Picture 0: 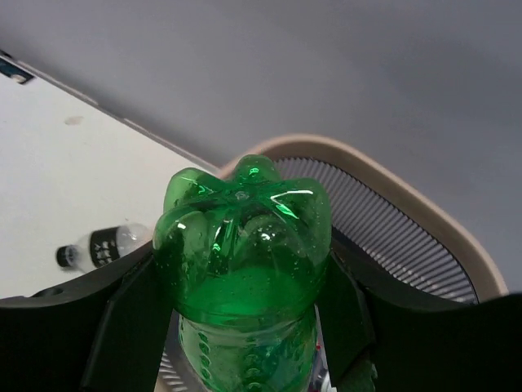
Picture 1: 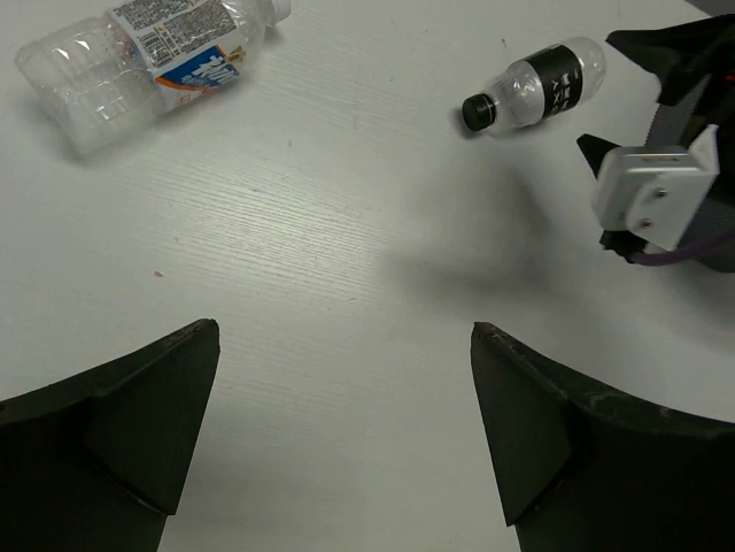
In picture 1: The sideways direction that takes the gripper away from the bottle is left.
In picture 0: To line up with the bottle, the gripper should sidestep left.
